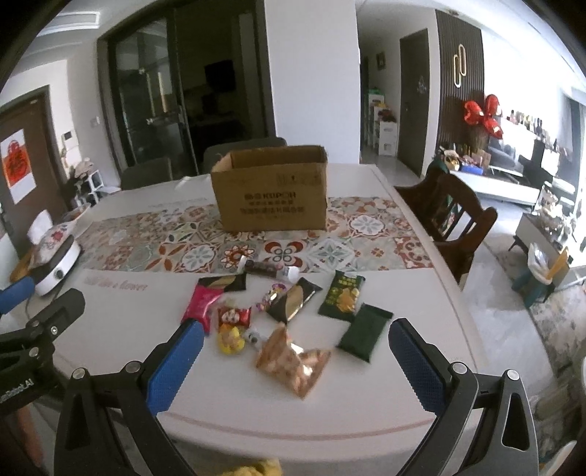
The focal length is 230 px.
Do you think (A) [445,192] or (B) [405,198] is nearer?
(A) [445,192]

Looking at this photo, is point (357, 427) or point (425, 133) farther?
point (425, 133)

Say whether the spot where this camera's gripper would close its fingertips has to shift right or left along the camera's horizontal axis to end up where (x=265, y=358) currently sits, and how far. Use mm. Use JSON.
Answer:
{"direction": "left", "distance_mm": 38}

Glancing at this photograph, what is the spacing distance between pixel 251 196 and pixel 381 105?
3.867 m

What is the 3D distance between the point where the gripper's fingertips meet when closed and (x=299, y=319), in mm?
192

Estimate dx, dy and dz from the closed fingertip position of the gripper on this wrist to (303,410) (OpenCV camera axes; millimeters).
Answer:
(7, 142, 82)

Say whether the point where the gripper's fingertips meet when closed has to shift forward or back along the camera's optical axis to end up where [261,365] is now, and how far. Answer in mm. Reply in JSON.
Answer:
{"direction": "forward", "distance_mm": 121}

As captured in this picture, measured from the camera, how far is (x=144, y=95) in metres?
1.220

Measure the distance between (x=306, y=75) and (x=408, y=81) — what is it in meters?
2.313

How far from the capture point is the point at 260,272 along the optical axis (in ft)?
1.250

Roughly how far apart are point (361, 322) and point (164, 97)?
200.8 centimetres

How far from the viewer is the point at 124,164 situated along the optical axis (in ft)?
5.047

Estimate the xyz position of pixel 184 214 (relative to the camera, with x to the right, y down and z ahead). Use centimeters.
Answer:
(-32.8, -11.2, 59.6)

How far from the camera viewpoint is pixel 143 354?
26.3 centimetres

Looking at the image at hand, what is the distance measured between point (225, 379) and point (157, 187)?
902 millimetres

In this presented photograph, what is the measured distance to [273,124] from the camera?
53.45 inches

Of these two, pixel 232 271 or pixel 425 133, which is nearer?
pixel 232 271

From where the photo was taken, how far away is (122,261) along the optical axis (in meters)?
0.443

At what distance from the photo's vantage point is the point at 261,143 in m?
0.834

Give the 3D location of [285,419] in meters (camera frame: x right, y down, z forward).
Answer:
(-0.013, 0.187, 0.203)

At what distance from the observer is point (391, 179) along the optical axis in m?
2.532

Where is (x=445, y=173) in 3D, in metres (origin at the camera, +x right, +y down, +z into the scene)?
(0.492, -0.262, 0.598)

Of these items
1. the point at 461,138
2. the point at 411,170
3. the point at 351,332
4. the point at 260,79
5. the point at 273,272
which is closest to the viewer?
the point at 351,332

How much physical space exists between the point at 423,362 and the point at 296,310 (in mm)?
250

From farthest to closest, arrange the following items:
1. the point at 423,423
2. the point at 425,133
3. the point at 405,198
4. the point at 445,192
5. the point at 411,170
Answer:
the point at 411,170 → the point at 425,133 → the point at 405,198 → the point at 445,192 → the point at 423,423

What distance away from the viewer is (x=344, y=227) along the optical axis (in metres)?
0.480

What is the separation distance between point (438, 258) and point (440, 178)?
415 mm
